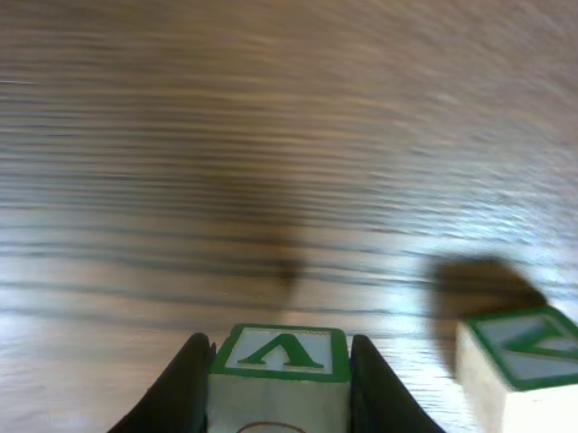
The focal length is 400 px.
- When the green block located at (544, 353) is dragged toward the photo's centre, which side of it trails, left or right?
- Right
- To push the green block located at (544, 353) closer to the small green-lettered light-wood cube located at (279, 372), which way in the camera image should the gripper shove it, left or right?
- Left
